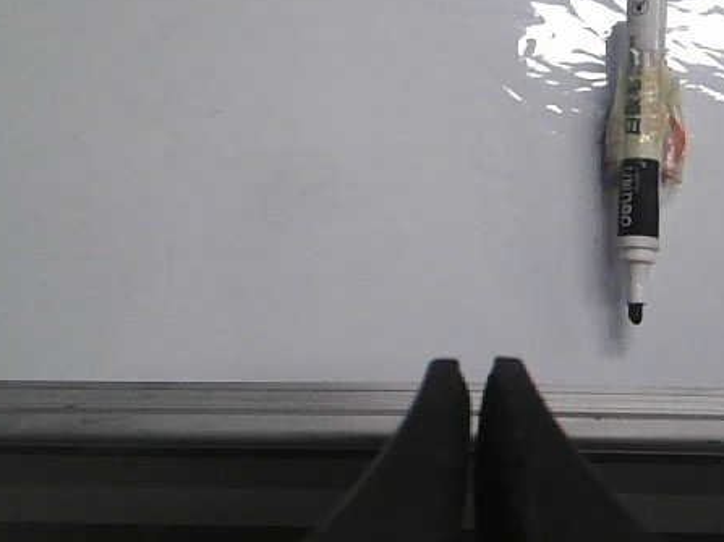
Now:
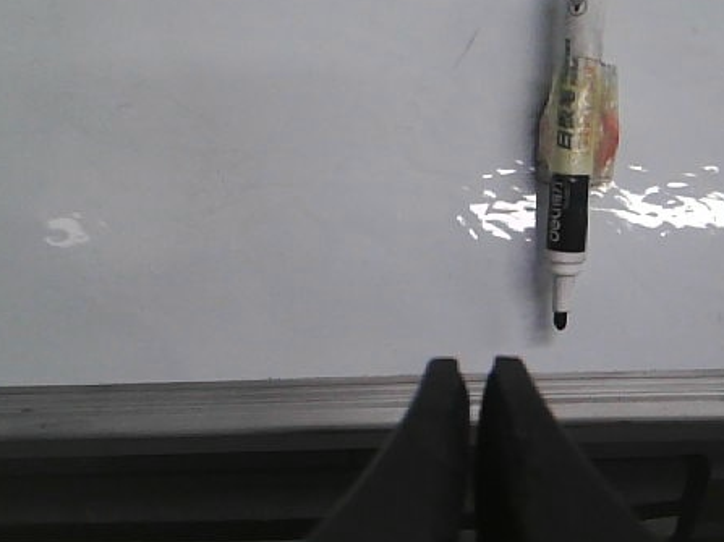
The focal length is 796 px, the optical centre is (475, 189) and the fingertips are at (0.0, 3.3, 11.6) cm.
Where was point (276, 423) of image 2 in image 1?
[327, 427]
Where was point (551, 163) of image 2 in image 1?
[620, 153]
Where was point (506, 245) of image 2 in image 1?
[575, 248]
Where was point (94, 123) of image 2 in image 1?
[184, 128]
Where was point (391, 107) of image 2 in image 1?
[462, 115]
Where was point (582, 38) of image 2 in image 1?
[646, 33]
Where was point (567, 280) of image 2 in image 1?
[641, 268]
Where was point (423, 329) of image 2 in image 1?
[485, 332]
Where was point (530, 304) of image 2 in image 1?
[601, 311]
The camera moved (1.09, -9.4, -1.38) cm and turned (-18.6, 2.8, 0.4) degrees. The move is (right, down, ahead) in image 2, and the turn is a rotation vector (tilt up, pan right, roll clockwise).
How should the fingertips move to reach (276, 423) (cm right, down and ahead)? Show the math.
In image 1: (327, 427)
Lens distortion: small
With the camera's turn undone = (327, 427) rotated by (18.6, -2.8, -0.4) degrees = (294, 164)
Disparity in y = 164 - 423 = -259 px
Pixels from centre = 164 - 189 = -25 px
Depth = (focal length * move down - pixels from centre * move ahead) / disparity = (796 * (-9.4) - (-25) * (-1.38)) / (-259) = (-7482.4 - 34.5) / (-259) = -7516.9 / (-259) = 29.0 cm
Right of the camera = (x - centre x) * depth / focal length = (276 - 475) * 29.0 / 796 = -7.2 cm
Down from the camera = (y - centre y) * depth / focal length = (423 - 189) * 29.0 / 796 = 8.5 cm
Offset = (right, down, depth) - fingertips = (-7.2, 8.5, 29.0) - (0.0, 3.3, 11.6) = (-7.2, 5.2, 17.4) cm
Between the fingers? no
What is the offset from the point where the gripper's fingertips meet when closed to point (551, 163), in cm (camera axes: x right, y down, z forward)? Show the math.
In image 1: (620, 153)
Lens distortion: small
With the camera's turn undone = (620, 153) rotated by (18.6, -2.8, -0.4) degrees = (587, -119)
Disparity in y = -119 - 163 = -282 px
Pixels from centre = -119 - 189 = -308 px
Depth = (focal length * move down - pixels from centre * move ahead) / disparity = (796 * (-9.4) - (-308) * (-1.38)) / (-282) = (-7482.4 - 425.04) / (-282) = -7907.44 / (-282) = 28.0 cm
Right of the camera = (x - centre x) * depth / focal length = (551 - 475) * 28.0 / 796 = 2.7 cm
Down from the camera = (y - centre y) * depth / focal length = (163 - 189) * 28.0 / 796 = -0.9 cm
Offset = (right, down, depth) - fingertips = (2.7, -0.9, 28.0) - (0.0, 3.3, 11.6) = (2.7, -4.2, 16.4) cm
Between the fingers? no
